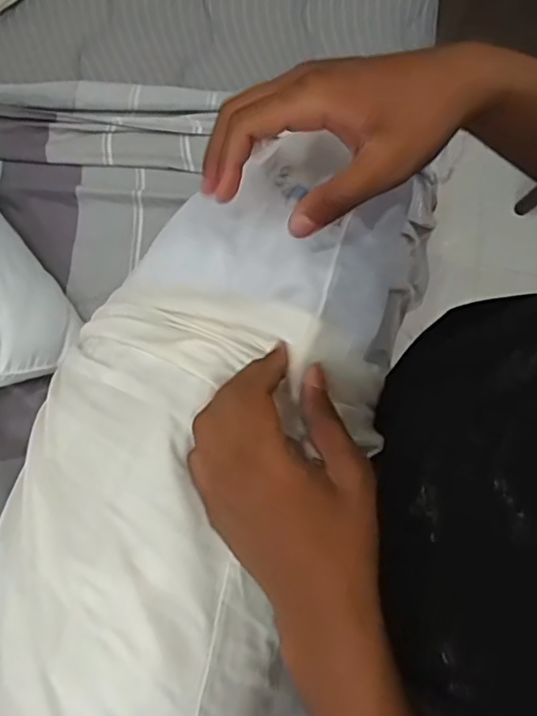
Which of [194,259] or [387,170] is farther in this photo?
[194,259]

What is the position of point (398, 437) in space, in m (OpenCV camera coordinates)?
(0.078, 0.044, 0.379)

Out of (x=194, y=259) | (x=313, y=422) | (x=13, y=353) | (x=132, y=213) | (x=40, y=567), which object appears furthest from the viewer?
(x=132, y=213)

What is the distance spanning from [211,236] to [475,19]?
1.24m

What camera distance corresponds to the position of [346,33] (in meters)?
0.83

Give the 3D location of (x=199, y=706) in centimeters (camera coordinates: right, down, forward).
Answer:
(-3.5, 16.4, 31.6)

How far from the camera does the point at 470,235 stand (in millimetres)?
1382

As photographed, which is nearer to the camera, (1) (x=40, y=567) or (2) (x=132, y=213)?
(1) (x=40, y=567)

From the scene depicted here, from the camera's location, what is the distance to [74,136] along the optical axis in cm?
71.9

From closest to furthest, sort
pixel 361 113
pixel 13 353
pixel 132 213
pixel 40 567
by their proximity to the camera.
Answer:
pixel 361 113, pixel 40 567, pixel 13 353, pixel 132 213

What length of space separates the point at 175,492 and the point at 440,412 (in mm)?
147

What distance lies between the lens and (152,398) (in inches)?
13.84

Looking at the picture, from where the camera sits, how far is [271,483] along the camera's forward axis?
0.923 ft

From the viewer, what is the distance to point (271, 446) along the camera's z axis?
0.29m

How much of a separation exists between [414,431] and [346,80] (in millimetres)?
198

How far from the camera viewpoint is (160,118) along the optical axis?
72.7cm

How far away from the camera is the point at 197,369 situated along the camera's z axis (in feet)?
1.16

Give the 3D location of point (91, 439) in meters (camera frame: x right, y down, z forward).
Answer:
(-0.107, 0.046, 0.360)

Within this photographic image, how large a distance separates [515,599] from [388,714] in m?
0.10

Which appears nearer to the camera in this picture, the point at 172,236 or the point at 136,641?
the point at 136,641

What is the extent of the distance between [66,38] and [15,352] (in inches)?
19.08

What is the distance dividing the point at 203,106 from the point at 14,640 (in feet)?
2.02

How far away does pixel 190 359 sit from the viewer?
0.36 metres
